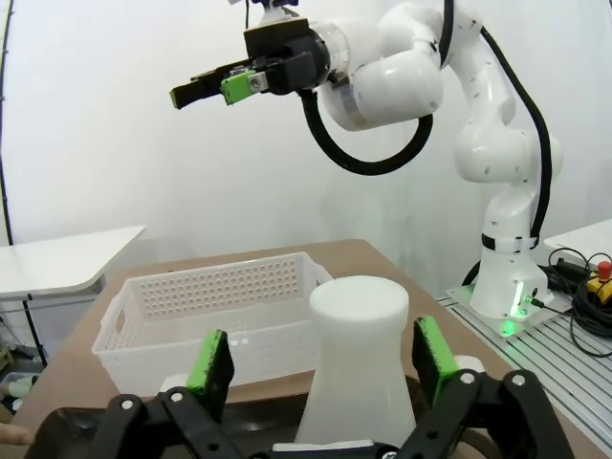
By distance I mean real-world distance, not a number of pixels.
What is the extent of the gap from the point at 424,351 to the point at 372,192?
1335 mm

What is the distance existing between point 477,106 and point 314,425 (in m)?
0.669

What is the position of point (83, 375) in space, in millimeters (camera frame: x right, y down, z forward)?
(-287, 183, 358)

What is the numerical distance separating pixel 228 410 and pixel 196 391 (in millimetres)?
227

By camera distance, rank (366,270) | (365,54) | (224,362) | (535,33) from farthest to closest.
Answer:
(535,33) > (366,270) > (365,54) > (224,362)

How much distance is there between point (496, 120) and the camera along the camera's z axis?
585mm

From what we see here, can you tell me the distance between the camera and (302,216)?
138.5cm

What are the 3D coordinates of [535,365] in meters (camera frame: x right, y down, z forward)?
(0.409, 0.233, 0.488)

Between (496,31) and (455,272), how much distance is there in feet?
3.888

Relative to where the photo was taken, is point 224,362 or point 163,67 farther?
point 163,67

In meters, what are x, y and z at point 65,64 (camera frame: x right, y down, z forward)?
(-0.967, -0.684, 1.033)

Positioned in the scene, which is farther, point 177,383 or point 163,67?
point 163,67

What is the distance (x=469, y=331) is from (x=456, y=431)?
0.390 m

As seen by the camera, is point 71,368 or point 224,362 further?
point 71,368

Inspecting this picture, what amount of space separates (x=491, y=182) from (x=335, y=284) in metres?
0.555

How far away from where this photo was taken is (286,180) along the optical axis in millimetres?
1331

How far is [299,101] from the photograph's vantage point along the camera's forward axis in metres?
1.252

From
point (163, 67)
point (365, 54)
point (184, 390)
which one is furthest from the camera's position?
point (163, 67)

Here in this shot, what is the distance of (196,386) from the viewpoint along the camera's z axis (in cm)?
10.0

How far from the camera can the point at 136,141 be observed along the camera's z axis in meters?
1.175

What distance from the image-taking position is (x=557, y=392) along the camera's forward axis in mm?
411

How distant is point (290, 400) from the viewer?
29.9cm

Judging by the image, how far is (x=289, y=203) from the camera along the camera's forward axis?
1.357 meters
